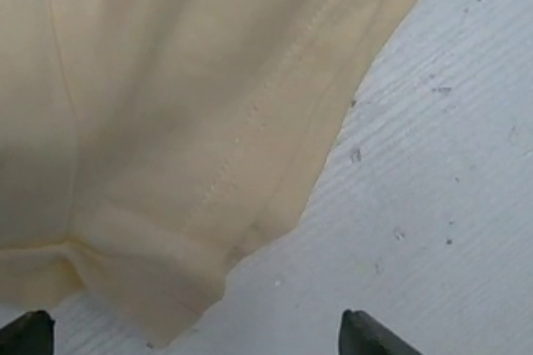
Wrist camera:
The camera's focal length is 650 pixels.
From the end effector fingertips to the beige garment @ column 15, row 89 it is 6.4 centimetres.
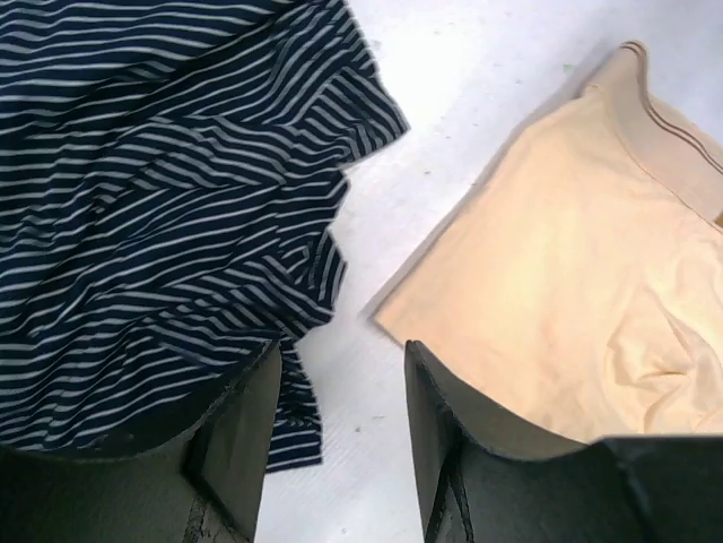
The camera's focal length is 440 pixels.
From the end effector fingertips to the beige garment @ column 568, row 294 it is 16.5 centimetres.
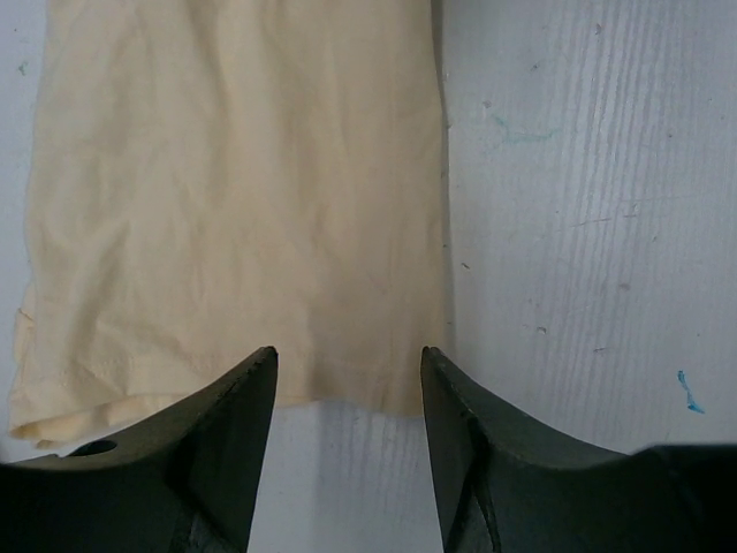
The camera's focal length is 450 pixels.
From the end effector fingertips to the beige garment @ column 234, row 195 it is 8.5 centimetres.
